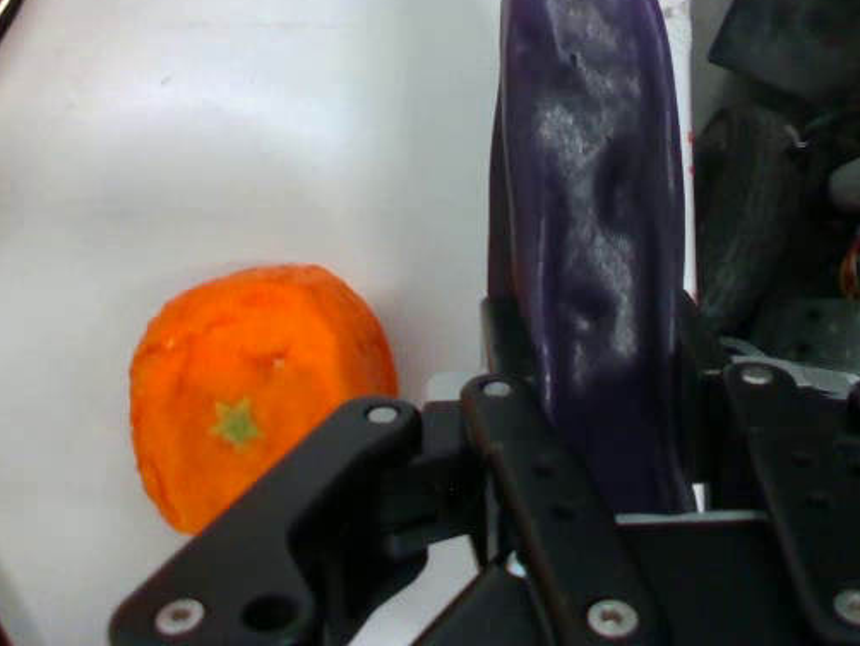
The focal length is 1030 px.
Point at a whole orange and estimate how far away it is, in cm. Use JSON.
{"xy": [261, 389], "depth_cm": 20.3}
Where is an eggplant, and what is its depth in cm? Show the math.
Position in the image: (585, 184)
Endpoints: (506, 171), (680, 161)
Size in pixels = √((680 − 506)² + (171 − 161)²) = 174 px
Real size ≈ 3.0 cm
Distance from the camera = focal length × real size ÷ size in pixels = 1030 × 3.0 ÷ 174 = 17.8 cm
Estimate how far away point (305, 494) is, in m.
0.125
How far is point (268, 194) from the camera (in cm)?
25.7
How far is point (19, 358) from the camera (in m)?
0.252
